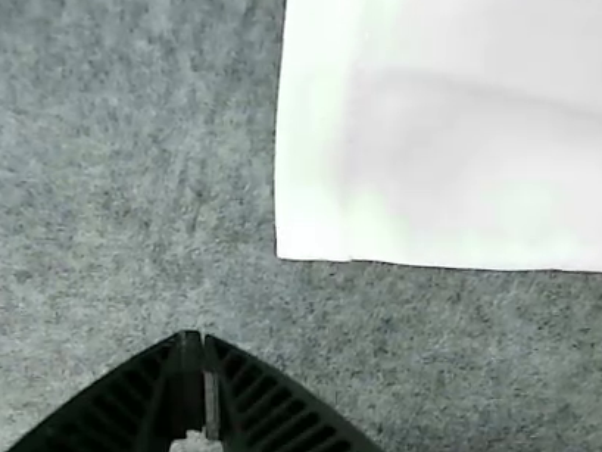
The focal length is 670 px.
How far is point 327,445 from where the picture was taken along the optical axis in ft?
0.319

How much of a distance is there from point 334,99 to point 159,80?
0.146ft

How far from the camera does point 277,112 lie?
17.3cm

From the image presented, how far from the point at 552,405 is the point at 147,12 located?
0.571ft

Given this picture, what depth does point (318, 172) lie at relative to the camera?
18.1cm

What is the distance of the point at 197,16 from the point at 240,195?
0.157 feet

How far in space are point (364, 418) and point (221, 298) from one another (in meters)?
0.066

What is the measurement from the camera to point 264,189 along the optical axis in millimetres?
183

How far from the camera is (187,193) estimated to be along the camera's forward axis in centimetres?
18.1

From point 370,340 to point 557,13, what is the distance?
10.2 centimetres

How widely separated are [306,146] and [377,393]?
0.088 meters

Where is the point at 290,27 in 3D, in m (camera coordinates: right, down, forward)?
(-0.003, -0.048, 0.165)

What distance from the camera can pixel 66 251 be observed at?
185 mm

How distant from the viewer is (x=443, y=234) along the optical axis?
0.633 feet

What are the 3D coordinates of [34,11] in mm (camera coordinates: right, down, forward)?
(-64, -52, 157)

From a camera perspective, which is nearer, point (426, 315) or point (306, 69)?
point (306, 69)

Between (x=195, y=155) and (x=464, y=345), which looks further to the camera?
(x=464, y=345)

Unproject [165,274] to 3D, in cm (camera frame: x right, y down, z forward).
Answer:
(-3.9, 1.4, 19.2)

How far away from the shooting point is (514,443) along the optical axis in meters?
0.232

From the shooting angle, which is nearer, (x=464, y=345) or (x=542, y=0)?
(x=542, y=0)

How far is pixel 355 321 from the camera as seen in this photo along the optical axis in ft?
0.672
